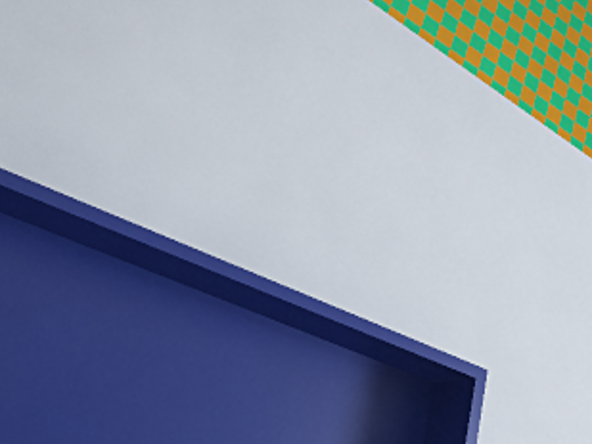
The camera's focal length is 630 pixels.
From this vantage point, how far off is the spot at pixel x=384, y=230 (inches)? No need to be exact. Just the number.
13
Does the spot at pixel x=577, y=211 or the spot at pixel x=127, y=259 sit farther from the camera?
spot at pixel x=577, y=211
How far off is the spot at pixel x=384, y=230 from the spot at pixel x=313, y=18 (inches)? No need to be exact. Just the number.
5
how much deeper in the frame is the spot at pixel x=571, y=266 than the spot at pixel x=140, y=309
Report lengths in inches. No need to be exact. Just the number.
5
